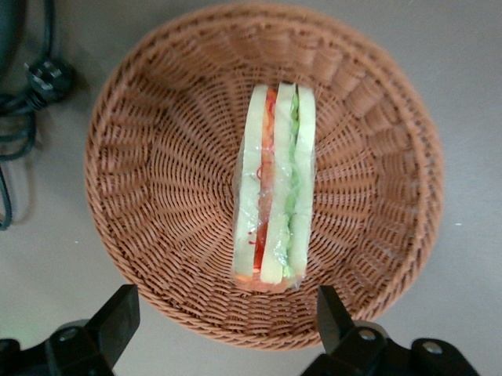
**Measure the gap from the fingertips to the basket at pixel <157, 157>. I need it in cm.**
18

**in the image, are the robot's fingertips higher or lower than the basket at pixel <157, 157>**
lower

